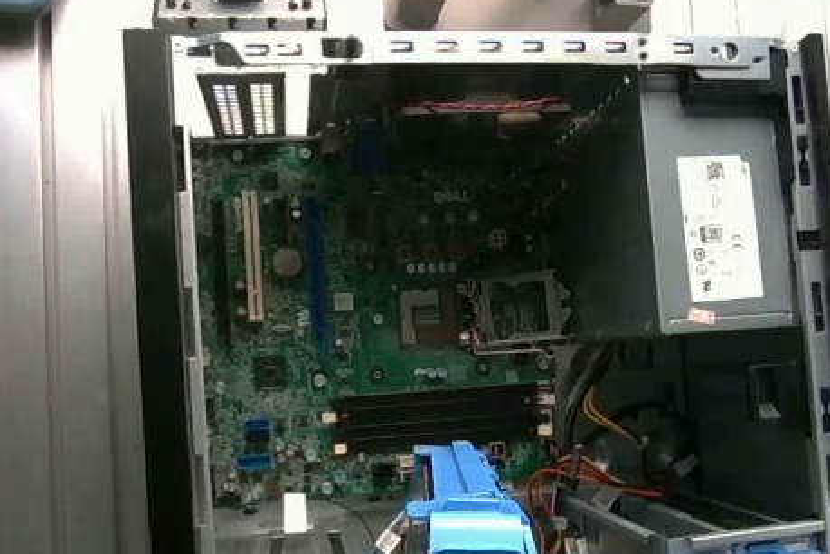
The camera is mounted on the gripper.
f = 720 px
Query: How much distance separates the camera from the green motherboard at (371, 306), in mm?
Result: 490
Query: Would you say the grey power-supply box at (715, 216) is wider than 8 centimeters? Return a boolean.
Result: True
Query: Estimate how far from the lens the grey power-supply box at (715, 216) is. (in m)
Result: 0.38
